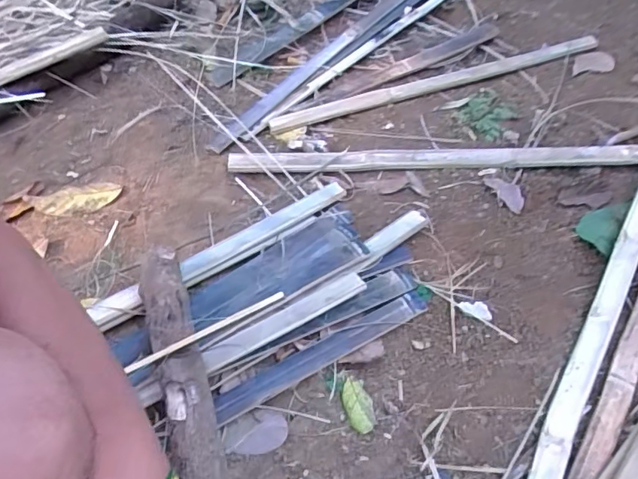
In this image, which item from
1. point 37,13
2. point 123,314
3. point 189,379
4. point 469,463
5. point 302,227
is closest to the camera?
point 189,379

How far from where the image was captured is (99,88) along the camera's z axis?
87.7 cm

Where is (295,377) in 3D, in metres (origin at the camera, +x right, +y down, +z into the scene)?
(-0.027, 0.155, 0.599)

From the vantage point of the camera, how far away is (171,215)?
752mm

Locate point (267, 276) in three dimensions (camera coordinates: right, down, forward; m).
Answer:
(-0.064, 0.046, 0.666)

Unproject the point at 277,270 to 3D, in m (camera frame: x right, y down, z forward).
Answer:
(-0.053, 0.040, 0.675)

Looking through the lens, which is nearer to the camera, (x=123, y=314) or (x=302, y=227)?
(x=123, y=314)

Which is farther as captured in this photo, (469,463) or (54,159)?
(54,159)

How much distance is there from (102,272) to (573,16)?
0.987 meters

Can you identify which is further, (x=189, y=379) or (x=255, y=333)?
(x=255, y=333)

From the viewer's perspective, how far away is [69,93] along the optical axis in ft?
2.748

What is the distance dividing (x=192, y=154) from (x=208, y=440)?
0.470m

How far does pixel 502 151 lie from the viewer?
0.820 metres

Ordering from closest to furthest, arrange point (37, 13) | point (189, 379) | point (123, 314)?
1. point (189, 379)
2. point (123, 314)
3. point (37, 13)

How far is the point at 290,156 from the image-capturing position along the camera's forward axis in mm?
795

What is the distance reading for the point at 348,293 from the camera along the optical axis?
63.4 cm

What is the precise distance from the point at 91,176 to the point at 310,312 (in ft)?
1.337

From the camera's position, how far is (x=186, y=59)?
3.032 feet

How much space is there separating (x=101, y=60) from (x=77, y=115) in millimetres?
108

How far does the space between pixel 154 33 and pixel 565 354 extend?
785mm

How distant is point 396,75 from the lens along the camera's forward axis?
918 mm

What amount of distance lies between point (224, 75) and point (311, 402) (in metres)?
0.588

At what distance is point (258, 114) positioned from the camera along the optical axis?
0.865 m
